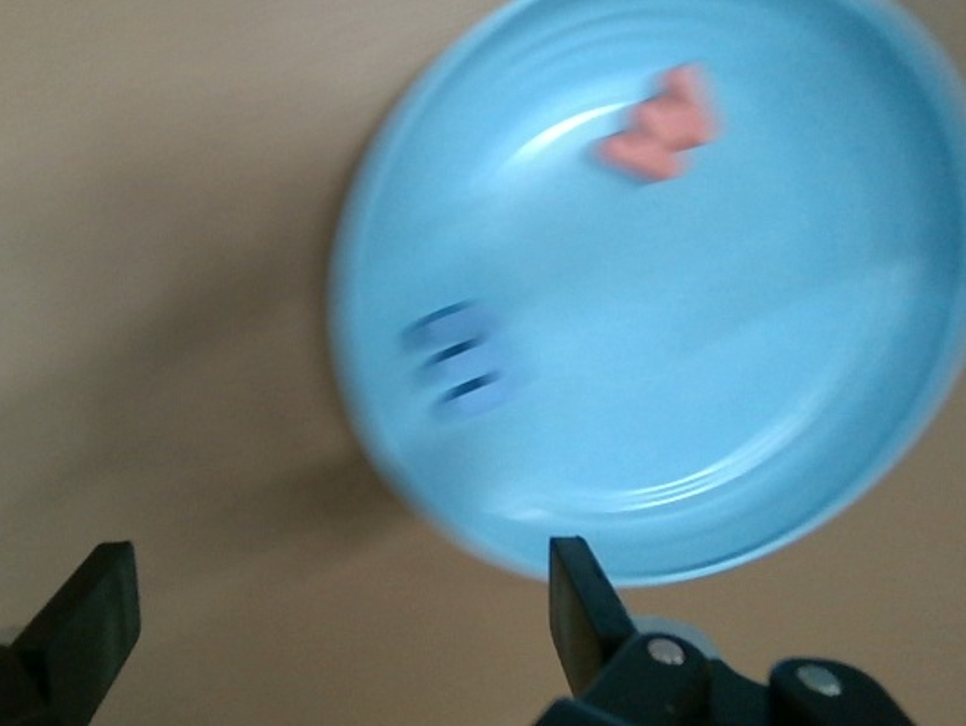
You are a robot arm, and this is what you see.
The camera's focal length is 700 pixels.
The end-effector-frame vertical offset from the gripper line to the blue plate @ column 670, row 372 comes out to 0.025 metres up.
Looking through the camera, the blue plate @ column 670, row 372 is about 0.236 metres away.
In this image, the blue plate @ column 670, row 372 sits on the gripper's right.
